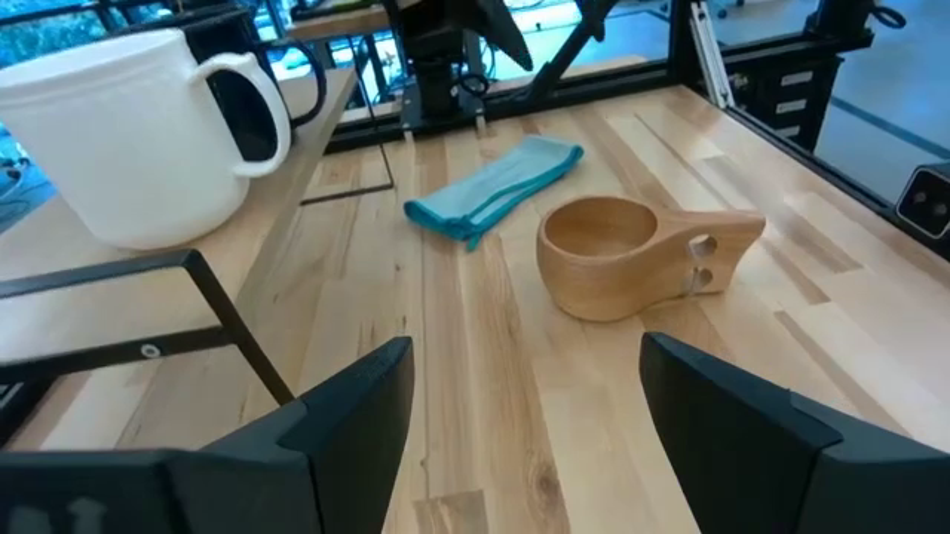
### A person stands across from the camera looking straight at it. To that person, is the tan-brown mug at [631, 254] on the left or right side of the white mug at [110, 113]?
left

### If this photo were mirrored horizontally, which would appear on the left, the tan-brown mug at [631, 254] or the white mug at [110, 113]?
the tan-brown mug

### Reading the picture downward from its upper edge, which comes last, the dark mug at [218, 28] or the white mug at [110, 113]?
the white mug

